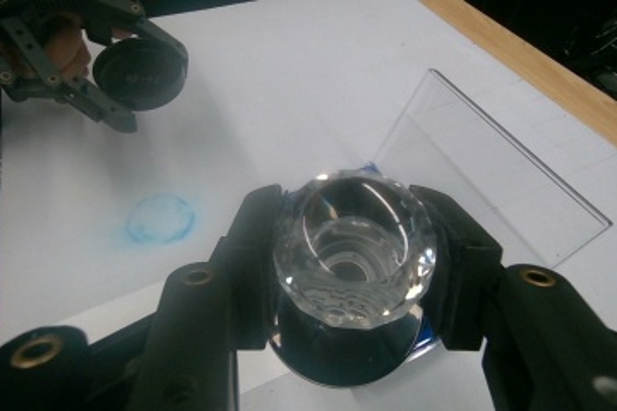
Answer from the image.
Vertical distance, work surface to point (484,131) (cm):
8.4
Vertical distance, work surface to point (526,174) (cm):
8.2
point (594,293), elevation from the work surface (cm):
0.0
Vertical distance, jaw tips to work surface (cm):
13.5
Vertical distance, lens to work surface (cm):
22.8
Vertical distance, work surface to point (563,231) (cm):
7.0
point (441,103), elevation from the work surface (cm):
8.0
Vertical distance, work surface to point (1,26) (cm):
10.9
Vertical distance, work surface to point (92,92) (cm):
8.8
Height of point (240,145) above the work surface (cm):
0.0
